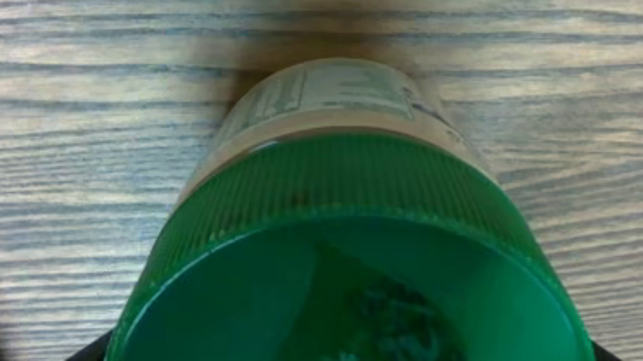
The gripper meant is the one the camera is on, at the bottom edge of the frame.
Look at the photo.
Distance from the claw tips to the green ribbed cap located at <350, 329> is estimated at 26 mm.
